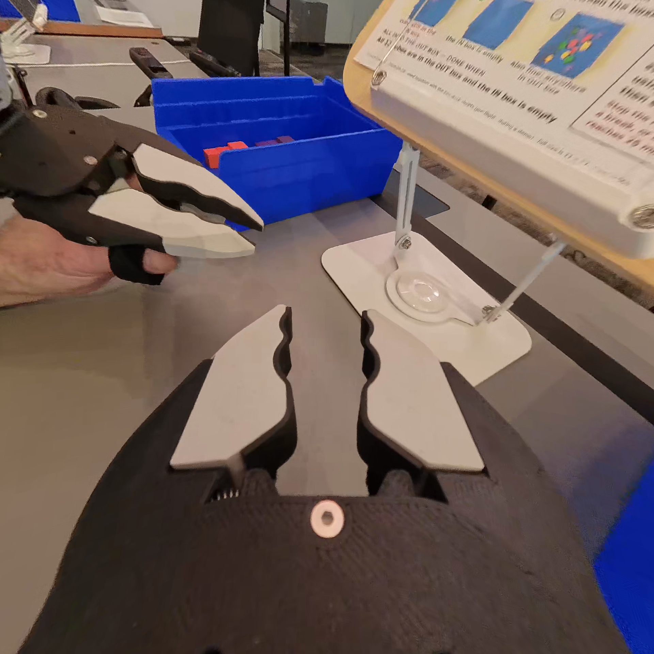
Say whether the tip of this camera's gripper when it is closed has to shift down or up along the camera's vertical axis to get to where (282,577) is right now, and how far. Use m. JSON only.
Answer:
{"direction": "down", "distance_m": 0.047}

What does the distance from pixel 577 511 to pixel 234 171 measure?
0.426 metres

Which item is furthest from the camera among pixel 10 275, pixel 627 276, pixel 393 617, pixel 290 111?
pixel 290 111

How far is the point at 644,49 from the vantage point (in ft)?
0.479

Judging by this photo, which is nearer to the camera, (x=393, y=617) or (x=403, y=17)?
(x=393, y=617)

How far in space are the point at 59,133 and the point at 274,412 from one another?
22.2 cm

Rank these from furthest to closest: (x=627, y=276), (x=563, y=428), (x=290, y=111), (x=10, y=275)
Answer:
(x=290, y=111) → (x=563, y=428) → (x=10, y=275) → (x=627, y=276)

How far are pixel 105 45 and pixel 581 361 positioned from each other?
1912mm

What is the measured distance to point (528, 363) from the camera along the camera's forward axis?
290mm

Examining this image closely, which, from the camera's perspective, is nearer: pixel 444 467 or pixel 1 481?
pixel 444 467

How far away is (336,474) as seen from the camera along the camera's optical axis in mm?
205

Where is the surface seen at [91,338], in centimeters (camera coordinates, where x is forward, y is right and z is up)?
(24.3, -20.9, -1.0)

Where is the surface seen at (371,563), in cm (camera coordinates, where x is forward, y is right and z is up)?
(4.5, 0.7, -3.9)

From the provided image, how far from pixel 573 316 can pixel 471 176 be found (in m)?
0.280

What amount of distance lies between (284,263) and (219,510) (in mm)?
305

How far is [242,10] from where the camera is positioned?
911 millimetres

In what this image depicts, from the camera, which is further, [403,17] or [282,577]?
[403,17]

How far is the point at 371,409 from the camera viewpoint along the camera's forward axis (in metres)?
0.076

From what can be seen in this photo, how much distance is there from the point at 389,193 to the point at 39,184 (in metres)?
0.441

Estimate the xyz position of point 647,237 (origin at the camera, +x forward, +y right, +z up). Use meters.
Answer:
(0.126, 0.147, 0.041)

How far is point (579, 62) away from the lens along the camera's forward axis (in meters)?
0.160

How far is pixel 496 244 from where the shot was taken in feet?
1.371

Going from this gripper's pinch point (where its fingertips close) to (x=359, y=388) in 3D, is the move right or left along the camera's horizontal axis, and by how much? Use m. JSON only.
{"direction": "right", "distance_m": 0.029}

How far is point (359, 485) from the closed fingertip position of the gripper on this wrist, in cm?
13.9

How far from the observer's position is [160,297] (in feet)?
0.915

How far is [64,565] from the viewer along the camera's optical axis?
0.158 ft

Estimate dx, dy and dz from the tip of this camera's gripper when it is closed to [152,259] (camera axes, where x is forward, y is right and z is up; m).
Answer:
(0.040, -0.118, 0.038)
